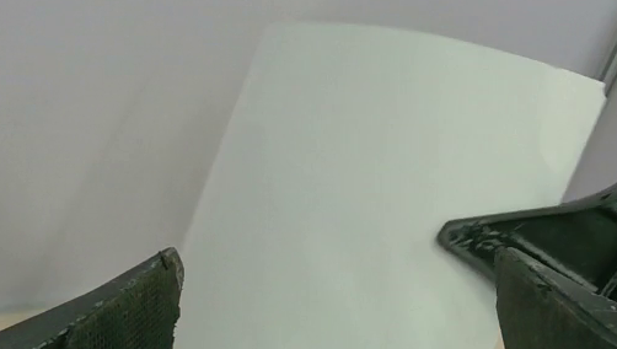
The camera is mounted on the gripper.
Operator: How far into the scene is point x=220, y=118, counting from the camera?
Robot: Around 68.8 cm.
Operator: How far into the scene is point x=259, y=339, counting from the camera?
Robot: Around 32.5 cm.
Operator: How far into the scene is point x=167, y=105, counting from the camera?
Robot: Around 65.3 cm.
